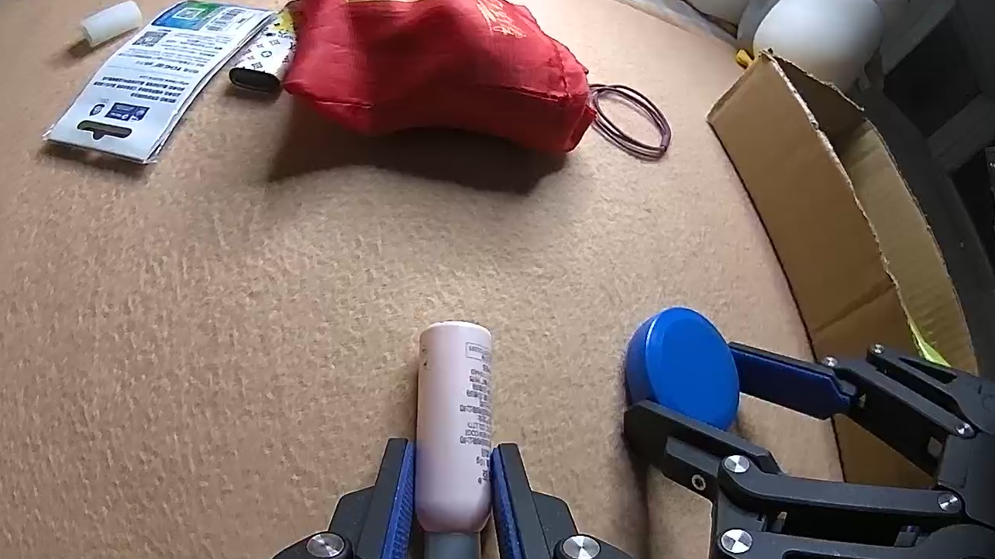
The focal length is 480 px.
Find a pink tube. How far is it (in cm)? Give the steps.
Pixel: (454, 428)
Opposite edges: (415, 460), (489, 461)
Apparent size = sqrt((489 - 415)^2 + (461 - 460)^2) = 74 px
True size ≈ 1.9 cm
Depth = focal length * true size / apparent size = 480 * 1.9 / 74 = 12.3 cm
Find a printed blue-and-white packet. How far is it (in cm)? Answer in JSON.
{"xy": [155, 79], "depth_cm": 14.3}
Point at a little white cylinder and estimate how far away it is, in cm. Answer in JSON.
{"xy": [109, 21], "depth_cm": 14.7}
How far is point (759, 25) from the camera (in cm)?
29.2
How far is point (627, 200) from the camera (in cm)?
19.5
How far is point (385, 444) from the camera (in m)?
0.13
